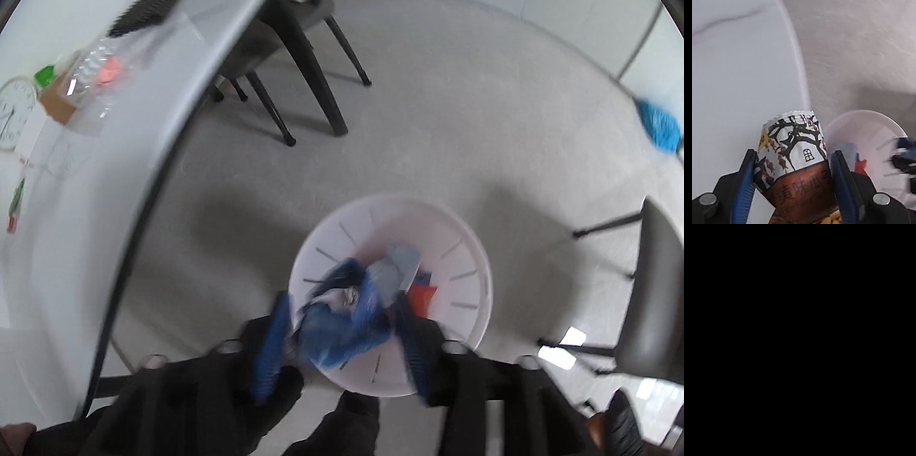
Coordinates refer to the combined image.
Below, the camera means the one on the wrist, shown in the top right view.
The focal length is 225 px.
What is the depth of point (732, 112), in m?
0.245
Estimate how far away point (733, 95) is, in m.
0.254
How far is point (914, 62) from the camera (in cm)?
125.8
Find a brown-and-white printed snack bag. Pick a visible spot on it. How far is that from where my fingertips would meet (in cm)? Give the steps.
Where the fingertips would meet: pixel (793, 162), depth: about 13.1 cm
Brown-and-white printed snack bag: pixel (794, 169), depth: about 10.0 cm
Forward = object depth - fingertip depth = 10.0 - 13.1 = -3.1 cm
Right of the fingertips: about 0.0 cm
Down from the fingertips: about -0.5 cm
Distance = sqrt(forward^2 + right^2 + down^2) = sqrt((-3.1)^2 + 0.0^2 + (-0.5)^2) = 3.1 cm
